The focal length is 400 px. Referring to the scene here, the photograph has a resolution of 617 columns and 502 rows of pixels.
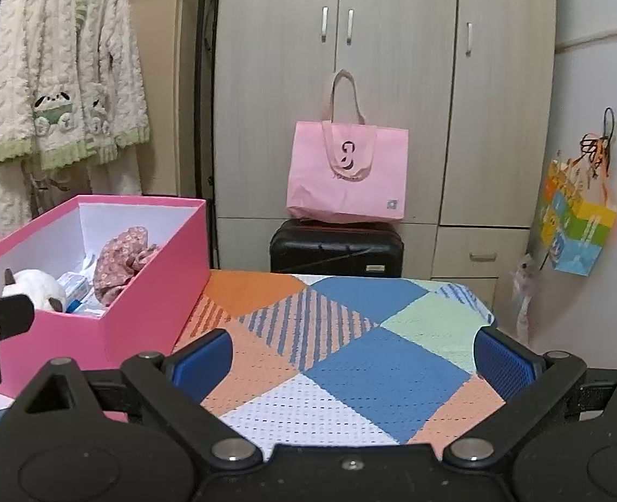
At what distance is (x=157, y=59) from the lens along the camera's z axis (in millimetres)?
1143

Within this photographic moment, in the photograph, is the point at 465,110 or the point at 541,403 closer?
the point at 541,403

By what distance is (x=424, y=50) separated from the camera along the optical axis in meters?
1.013

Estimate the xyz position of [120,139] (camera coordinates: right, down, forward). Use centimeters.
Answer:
(-56.6, -32.3, 108.3)

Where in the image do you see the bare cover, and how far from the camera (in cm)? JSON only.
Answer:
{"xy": [356, 354], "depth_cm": 39.0}

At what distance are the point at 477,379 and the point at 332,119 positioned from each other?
90.4cm

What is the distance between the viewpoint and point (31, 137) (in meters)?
0.764

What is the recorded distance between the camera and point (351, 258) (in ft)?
3.332

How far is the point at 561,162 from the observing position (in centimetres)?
87.7

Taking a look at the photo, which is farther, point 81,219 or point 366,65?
point 366,65

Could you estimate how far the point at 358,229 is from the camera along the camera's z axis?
42.38 inches

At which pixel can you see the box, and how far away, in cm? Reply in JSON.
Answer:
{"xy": [140, 302], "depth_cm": 30.6}

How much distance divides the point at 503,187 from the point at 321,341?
100.0cm

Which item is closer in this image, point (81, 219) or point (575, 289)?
point (81, 219)

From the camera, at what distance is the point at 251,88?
3.525 ft

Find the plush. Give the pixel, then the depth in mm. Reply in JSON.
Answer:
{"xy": [35, 288], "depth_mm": 331}

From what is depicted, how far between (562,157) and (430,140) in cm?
39.0

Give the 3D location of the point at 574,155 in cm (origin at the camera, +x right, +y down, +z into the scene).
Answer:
(69.1, -25.0, 87.2)

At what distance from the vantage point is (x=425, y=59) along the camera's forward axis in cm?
102.4

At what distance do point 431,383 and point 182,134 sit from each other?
3.875ft
